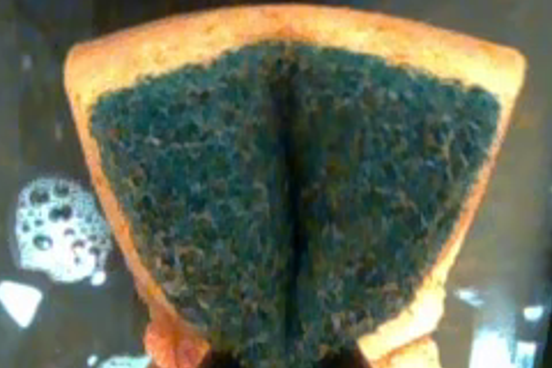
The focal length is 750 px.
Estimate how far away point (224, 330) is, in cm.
8.2
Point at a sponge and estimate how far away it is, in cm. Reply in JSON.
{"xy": [293, 125], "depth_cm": 9.2}
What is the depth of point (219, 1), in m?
0.138
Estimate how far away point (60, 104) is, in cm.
13.6
